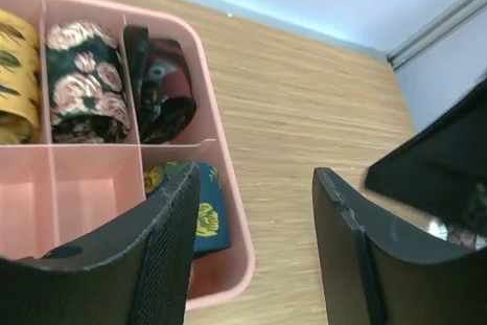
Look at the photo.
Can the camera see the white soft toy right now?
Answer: no
